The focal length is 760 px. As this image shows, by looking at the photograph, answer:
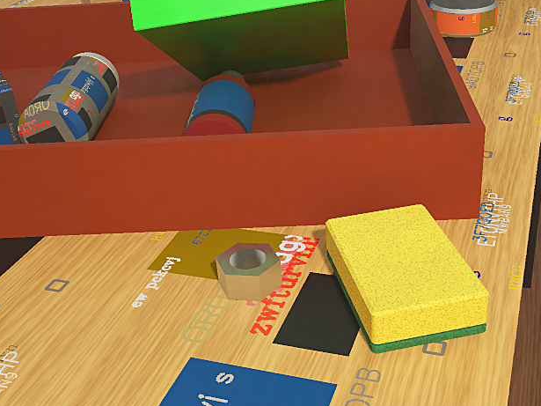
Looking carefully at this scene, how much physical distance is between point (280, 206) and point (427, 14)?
32.2cm

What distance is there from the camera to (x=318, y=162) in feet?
1.82

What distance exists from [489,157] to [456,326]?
0.25 metres

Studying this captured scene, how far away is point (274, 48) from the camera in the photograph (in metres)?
0.74

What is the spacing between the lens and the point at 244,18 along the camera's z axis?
2.009ft

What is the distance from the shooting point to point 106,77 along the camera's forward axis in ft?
2.49

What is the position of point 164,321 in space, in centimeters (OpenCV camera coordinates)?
(-6.8, 7.6, 49.4)

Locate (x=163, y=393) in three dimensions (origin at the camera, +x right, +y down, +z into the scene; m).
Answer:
(-0.061, 0.108, 0.436)

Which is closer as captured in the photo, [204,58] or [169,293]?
[169,293]

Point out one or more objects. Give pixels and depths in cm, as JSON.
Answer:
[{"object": "sponge", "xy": [405, 278], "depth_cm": 46.2}, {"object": "can", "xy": [464, 14], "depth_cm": 92.1}, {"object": "nut", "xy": [251, 279], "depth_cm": 49.6}, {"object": "jar", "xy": [71, 102], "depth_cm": 68.0}]

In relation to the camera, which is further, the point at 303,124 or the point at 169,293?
the point at 303,124

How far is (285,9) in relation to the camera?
23.70 inches

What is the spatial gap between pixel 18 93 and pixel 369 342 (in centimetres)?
57.7

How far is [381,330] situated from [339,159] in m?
0.15

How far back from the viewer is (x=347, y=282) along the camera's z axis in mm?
489

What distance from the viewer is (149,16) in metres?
0.61

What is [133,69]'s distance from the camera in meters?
0.92
